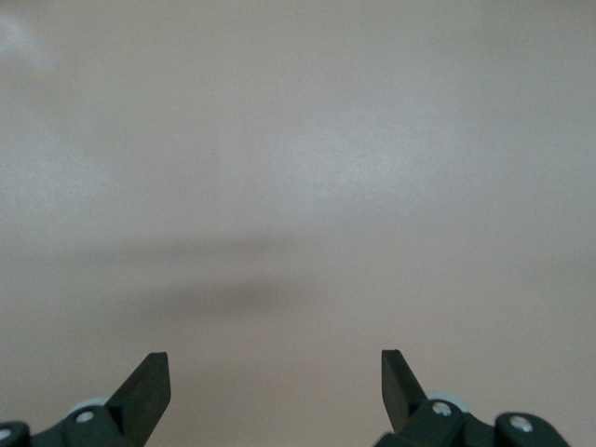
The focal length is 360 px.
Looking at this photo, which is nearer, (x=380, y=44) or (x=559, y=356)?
(x=380, y=44)

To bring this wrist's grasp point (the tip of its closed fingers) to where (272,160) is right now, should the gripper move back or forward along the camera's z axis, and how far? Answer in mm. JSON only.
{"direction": "forward", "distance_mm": 417}

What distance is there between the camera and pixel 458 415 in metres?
0.10

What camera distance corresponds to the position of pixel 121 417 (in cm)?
11.2

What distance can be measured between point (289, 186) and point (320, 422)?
0.41 m

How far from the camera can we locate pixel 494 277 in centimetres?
59.7

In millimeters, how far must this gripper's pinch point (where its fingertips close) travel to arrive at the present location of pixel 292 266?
433

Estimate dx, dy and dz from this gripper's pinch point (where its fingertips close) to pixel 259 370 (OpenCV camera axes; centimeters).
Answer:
(-5.9, 18.8, 44.9)

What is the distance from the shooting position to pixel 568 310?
0.60 meters

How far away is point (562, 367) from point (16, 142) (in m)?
0.99

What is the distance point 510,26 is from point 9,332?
965 millimetres

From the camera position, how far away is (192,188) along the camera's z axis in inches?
23.05

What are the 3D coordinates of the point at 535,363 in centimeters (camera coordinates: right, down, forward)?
(40.2, 23.7, 61.1)

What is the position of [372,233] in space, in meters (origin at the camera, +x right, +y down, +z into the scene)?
(0.119, 0.014, 0.591)

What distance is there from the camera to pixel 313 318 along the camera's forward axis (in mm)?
605

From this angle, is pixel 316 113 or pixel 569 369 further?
pixel 569 369

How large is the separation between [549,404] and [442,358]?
0.678 ft

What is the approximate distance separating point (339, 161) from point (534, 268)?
37.1 cm

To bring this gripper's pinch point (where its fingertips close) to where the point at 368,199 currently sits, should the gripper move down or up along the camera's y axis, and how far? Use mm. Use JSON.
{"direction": "up", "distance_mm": 101}

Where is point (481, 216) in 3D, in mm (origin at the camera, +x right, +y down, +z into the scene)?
(298, -14, 588)

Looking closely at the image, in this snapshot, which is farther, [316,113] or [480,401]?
[480,401]

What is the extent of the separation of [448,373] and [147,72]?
704 mm

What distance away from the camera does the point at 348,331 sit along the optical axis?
606mm

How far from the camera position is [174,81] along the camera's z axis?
1.870ft

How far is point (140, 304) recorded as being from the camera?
1.980 feet
